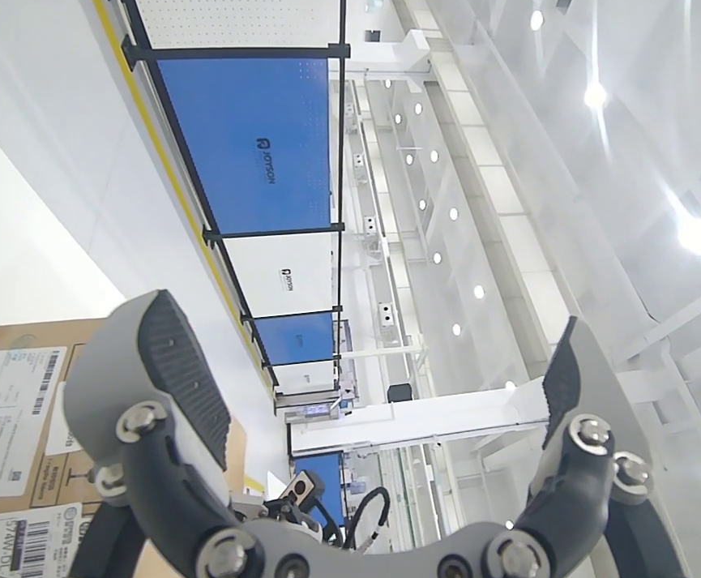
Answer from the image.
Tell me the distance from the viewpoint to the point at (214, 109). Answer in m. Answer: Around 2.38 metres.
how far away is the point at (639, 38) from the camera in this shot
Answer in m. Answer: Around 3.69 metres.
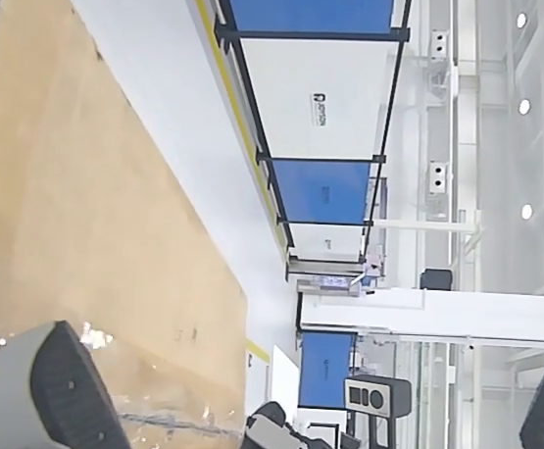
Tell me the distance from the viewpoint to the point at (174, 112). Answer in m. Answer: Around 2.55 metres.
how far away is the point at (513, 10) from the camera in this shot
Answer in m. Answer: Around 6.64 metres.
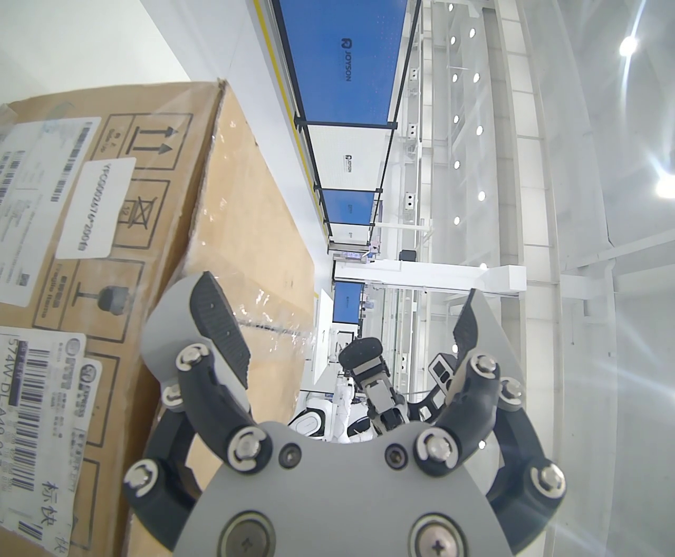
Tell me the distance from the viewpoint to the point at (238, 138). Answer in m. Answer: Around 0.14 metres.
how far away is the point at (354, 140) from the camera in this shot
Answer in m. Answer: Around 3.03 metres.
